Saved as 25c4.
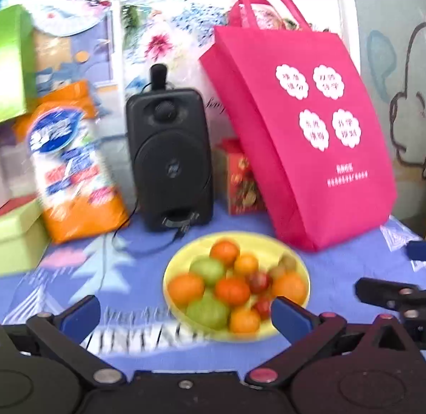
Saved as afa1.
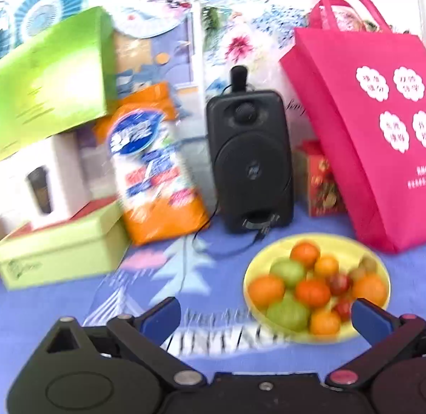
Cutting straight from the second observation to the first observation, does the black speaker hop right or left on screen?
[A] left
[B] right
[A]
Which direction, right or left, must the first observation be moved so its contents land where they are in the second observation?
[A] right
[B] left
[A]
